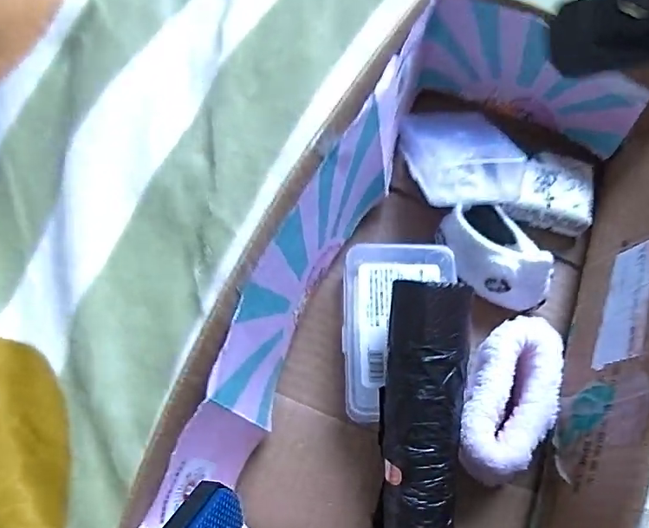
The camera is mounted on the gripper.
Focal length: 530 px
The estimated distance from the spot at (461, 203) to the blanket at pixel (33, 154) is 29.3 cm.
The camera is separated from the blanket at pixel (33, 154) by 33.5 cm.
A string stretched from the cardboard box at pixel (641, 362) to the spot at (275, 79) would measure 28.1 cm.
The distance from the spot at (612, 404) to the spot at (284, 93) is 27.1 cm.
Looking at the spot at (612, 404) and the spot at (284, 93), the camera sits closer to the spot at (612, 404).
Along the camera's viewing axis, the cardboard box at pixel (641, 362) is 19.4 cm out.
Judging by eye, the spot at (275, 79) is 34.7 cm from the camera.
From the lens, the spot at (326, 166) is about 22.8 cm away.
